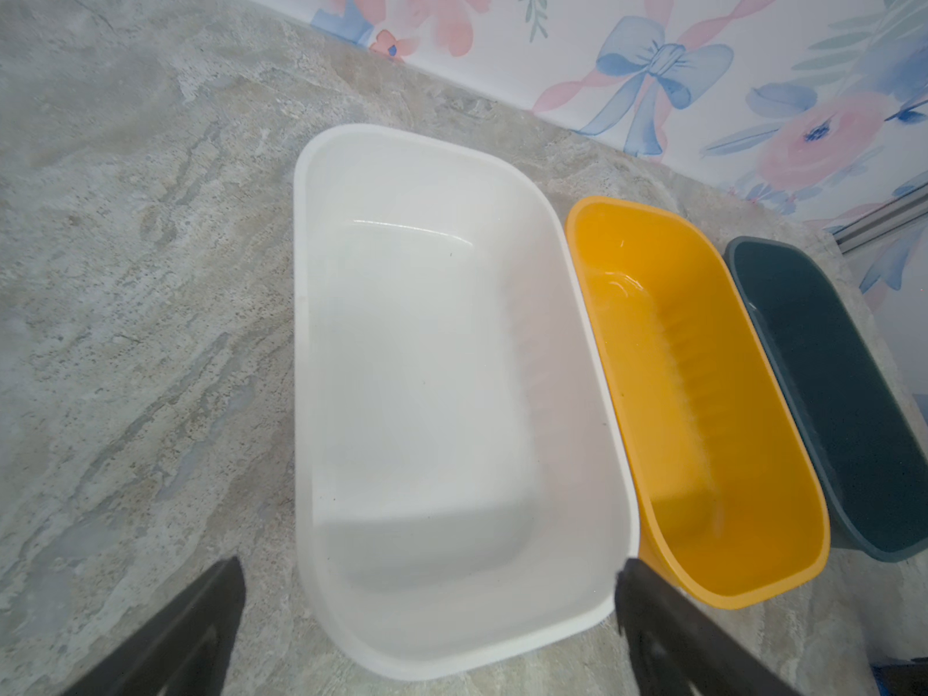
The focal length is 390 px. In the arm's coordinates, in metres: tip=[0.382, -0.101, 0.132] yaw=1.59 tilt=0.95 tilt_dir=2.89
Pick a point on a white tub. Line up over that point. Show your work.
White tub: pixel (466, 518)
Where the gripper would land: (341, 568)
Error right in the image ≈ 0.069 m
Error up in the image ≈ 0.023 m
Image right, in the arm's axes = (cos(yaw), sin(yaw)) = (cos(1.59), sin(1.59)) = (-0.019, 1.000)
Image up, in the arm's axes = (-sin(yaw), cos(yaw)) = (-1.000, -0.019)
Move = error right × image right + error up × image up = 0.069 × (-0.019, 1.000) + 0.023 × (-1.000, -0.019) = (-0.024, 0.069) m
Goal = tip + move = (0.382, -0.101) + (-0.024, 0.069) = (0.358, -0.032) m
Distance to move = √((-0.024)² + 0.069²) = 0.073 m
Lined up to begin with (within 0.02 m)? 0.073 ≥ 0.02, so no
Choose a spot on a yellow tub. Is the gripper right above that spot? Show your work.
Yellow tub: pixel (733, 513)
Where the gripper would land: (341, 568)
Error right in the image ≈ 0.286 m
Error up in the image ≈ 0.030 m
Image right, in the arm's axes = (cos(yaw), sin(yaw)) = (cos(1.59), sin(1.59)) = (-0.019, 1.000)
Image up, in the arm's axes = (-sin(yaw), cos(yaw)) = (-1.000, -0.019)
Move = error right × image right + error up × image up = 0.286 × (-0.019, 1.000) + 0.030 × (-1.000, -0.019) = (-0.035, 0.285) m
Goal = tip + move = (0.382, -0.101) + (-0.035, 0.285) = (0.347, 0.184) m
Distance to move = √((-0.035)² + 0.285²) = 0.287 m
Lined up (within 0.02 m)? 0.287 ≥ 0.02, so no
